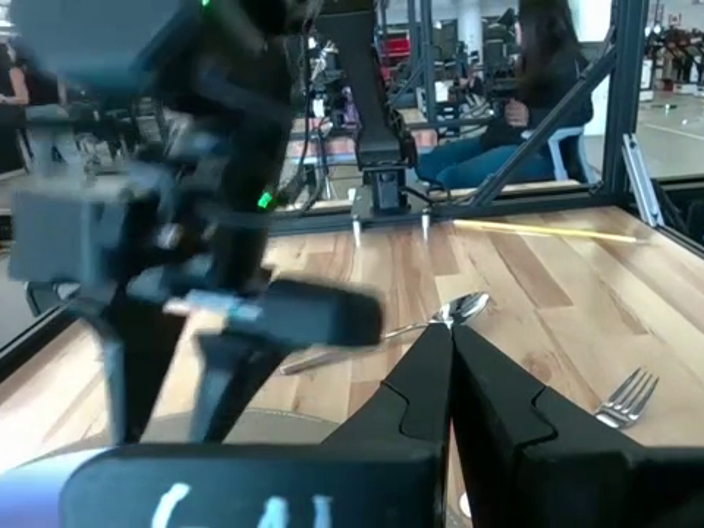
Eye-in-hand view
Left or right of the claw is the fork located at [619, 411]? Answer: right
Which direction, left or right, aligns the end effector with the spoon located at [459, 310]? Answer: right
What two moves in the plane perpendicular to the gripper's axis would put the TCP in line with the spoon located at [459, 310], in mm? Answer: 34 mm right / 140 mm down
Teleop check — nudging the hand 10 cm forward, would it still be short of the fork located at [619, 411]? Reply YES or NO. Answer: YES
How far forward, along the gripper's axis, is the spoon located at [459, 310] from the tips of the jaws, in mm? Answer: around 325 mm
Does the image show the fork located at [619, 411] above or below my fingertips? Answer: below
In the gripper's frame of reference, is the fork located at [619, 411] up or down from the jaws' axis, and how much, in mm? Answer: 152 mm down
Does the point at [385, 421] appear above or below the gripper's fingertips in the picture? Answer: below
